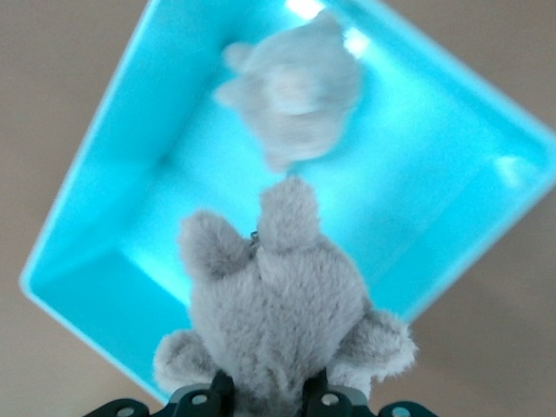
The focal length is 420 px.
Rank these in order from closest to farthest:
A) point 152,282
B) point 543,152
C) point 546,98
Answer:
point 543,152 → point 546,98 → point 152,282

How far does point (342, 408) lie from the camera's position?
110mm

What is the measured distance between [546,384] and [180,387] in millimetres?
348

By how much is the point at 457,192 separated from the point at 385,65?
0.370 feet

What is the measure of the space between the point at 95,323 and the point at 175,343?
24.5 centimetres

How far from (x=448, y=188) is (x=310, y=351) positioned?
0.242 m

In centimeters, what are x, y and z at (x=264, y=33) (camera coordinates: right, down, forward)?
(-1.0, -13.8, 33.5)

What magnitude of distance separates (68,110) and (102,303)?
0.183m

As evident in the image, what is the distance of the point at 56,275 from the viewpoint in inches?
14.35

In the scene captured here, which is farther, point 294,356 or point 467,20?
point 467,20

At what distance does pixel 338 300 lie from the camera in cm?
13.0

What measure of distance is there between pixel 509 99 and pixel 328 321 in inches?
10.07

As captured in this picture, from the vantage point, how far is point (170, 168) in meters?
0.389

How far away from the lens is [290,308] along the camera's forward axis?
0.125 metres

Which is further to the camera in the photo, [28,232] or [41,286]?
[28,232]

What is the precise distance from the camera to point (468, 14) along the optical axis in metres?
0.291

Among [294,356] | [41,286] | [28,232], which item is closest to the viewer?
[294,356]

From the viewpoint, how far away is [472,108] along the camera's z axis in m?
0.292

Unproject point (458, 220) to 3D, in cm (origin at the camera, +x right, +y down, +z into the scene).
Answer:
(12.6, 0.9, 28.3)

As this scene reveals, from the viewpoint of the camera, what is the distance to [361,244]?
35.5 centimetres

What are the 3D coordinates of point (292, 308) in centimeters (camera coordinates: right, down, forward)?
(0.4, 3.1, 12.5)

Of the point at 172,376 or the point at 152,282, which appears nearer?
the point at 172,376

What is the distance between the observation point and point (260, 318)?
0.123 meters
